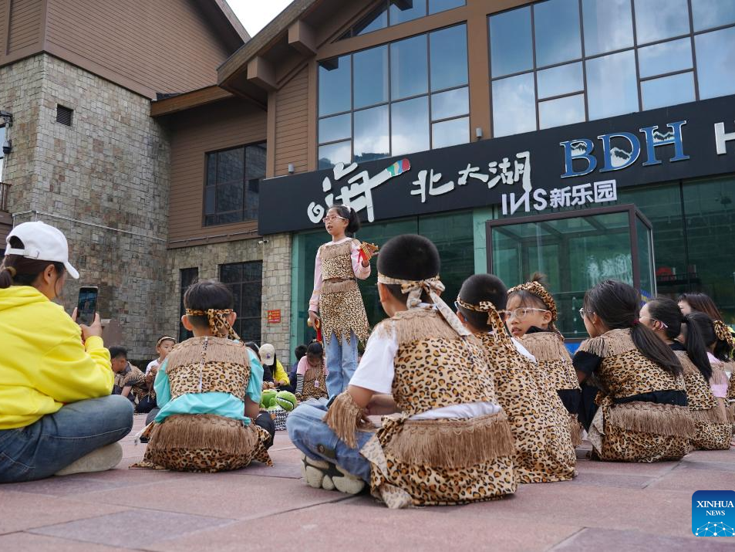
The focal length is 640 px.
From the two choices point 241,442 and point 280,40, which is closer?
point 241,442

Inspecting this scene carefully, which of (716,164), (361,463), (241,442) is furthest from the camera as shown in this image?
(716,164)

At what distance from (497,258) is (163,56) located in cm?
1300

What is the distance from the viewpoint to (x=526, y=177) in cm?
1165

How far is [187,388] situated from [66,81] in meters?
14.3

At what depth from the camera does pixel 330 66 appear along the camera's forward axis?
14382mm

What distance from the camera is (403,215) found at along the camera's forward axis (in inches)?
509

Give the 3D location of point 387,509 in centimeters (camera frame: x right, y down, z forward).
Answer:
(8, 88, 241)

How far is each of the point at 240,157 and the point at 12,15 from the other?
20.9 feet

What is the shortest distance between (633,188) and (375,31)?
21.1 ft

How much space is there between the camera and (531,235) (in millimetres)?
8783

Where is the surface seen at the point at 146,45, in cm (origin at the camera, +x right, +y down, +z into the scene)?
(-603, -626, 1737)

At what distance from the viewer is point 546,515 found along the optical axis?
7.60ft

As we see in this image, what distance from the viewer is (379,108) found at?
13.6 m

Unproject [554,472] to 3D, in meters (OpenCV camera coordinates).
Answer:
(0.92, 0.97, 3.18)

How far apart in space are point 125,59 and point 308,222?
7341mm

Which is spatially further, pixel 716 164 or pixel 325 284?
pixel 716 164

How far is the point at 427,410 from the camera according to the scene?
2479mm

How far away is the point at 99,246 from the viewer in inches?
618

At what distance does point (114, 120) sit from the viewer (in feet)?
53.2

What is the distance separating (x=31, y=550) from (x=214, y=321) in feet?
6.37

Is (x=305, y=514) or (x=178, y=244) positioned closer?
(x=305, y=514)

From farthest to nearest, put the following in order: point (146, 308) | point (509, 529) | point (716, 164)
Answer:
1. point (146, 308)
2. point (716, 164)
3. point (509, 529)
